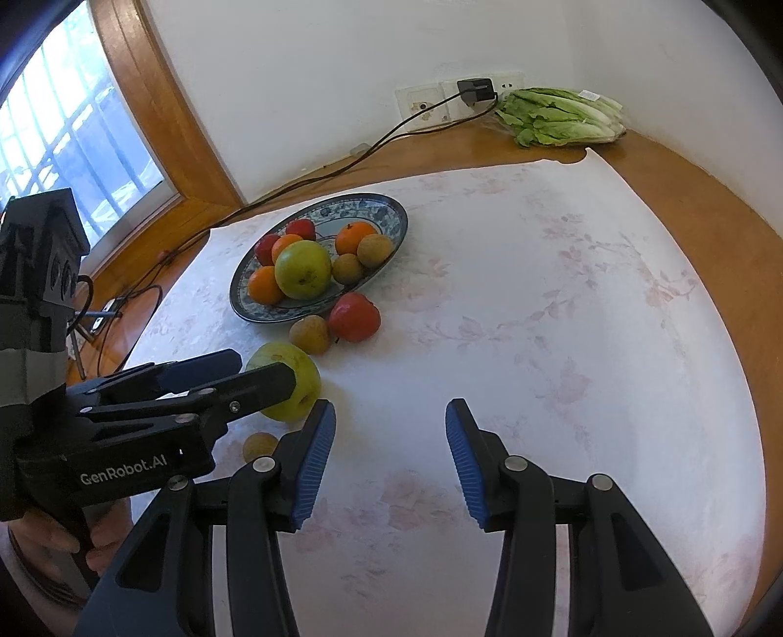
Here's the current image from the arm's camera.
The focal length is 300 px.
What is the depth value of the brown fruit at pixel column 346, row 268? Give it in millimeters. 213
From this photo, how wide is the yellowish fruit at pixel column 373, row 251? Give it in millimeters. 26
How wide is the red fruit at pixel column 355, row 319 from the gripper's point of view? Give it in millimeters. 30
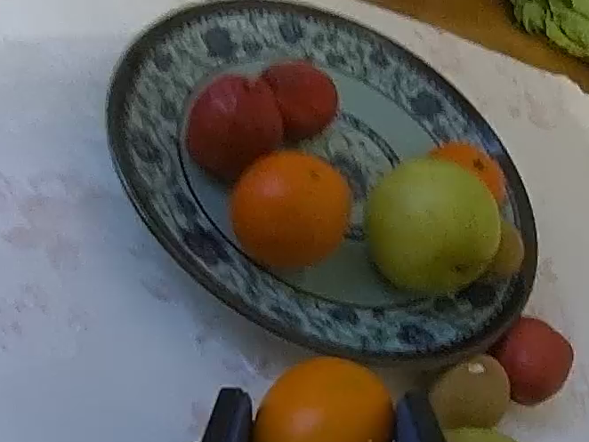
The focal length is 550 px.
What is the depth value of the patterned plate? Give it in millimeters. 248
From this photo, how wide is the large green apple at pixel column 431, row 218? Give it in millimeters. 44
